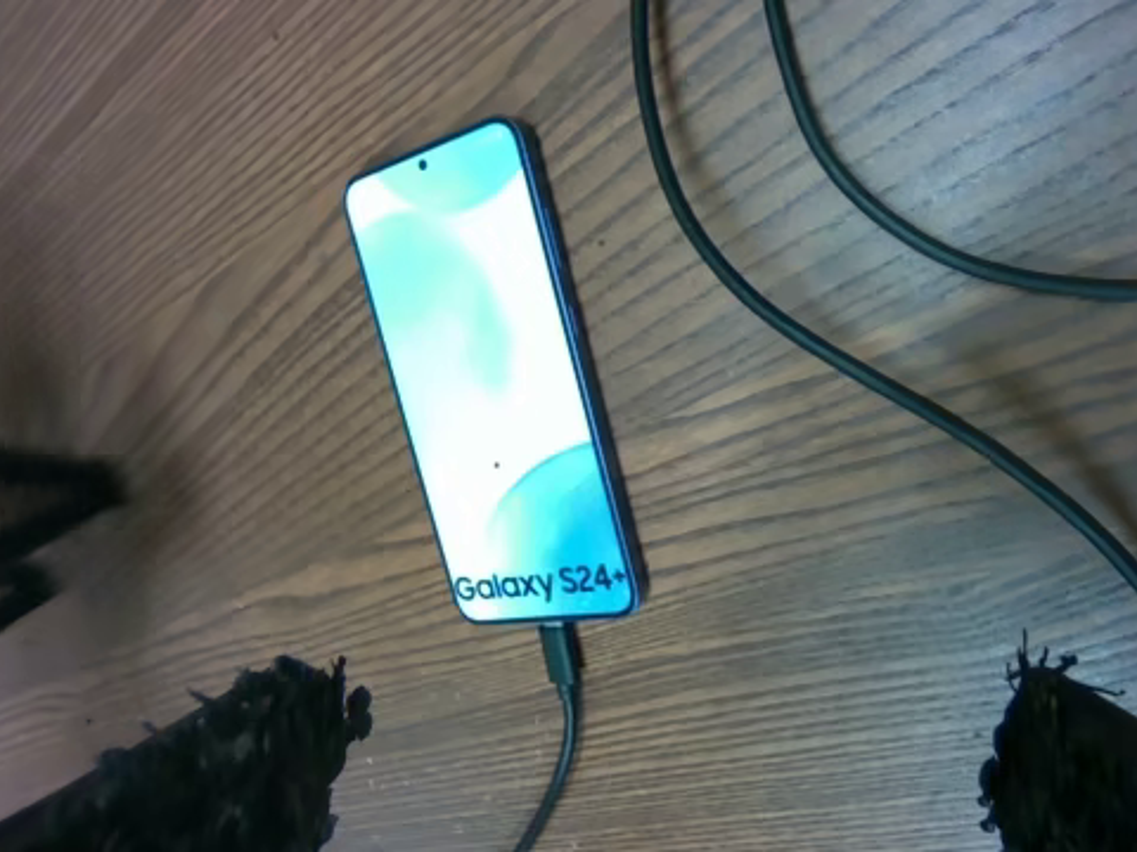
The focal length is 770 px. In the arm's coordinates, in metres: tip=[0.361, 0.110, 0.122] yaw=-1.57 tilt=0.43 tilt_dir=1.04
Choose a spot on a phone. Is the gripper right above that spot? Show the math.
Phone: pixel (446, 209)
Where the gripper would land: (857, 454)
Gap right in the picture ≈ -0.130 m
Gap up in the picture ≈ 0.068 m
Picture right, in the arm's axes = (cos(yaw), sin(yaw)) = (cos(-1.57), sin(-1.57)) = (0.001, -1.000)
Picture up, in the arm's axes = (-sin(yaw), cos(yaw)) = (1.000, 0.001)
Move = gap right × picture right + gap up × picture up = -0.130 × (0.001, -1.000) + 0.068 × (1.000, 0.001) = (0.068, 0.130) m
New position = tip + move = (0.361, 0.110) + (0.068, 0.130) = (0.429, 0.240) m
Length of the move = √(0.068² + 0.130²) = 0.147 m
Lined up (within 0.02 m)? 0.147 ≥ 0.02, so no
